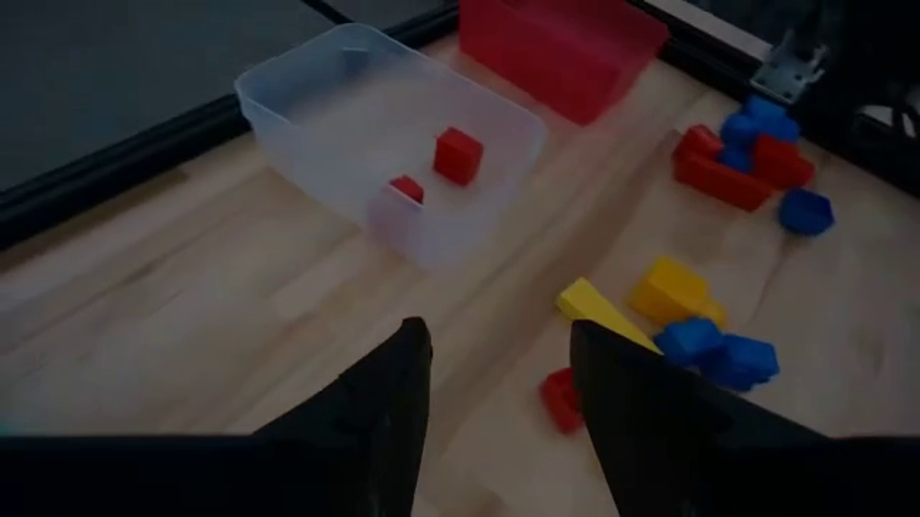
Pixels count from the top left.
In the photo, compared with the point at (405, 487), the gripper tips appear higher.
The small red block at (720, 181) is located 380 mm from the end effector's fingertips.
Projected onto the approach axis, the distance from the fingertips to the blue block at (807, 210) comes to 293 mm.
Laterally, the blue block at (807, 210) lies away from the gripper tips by 285 mm right.
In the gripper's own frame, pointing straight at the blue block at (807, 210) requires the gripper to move down.
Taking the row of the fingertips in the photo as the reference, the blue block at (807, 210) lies above it.
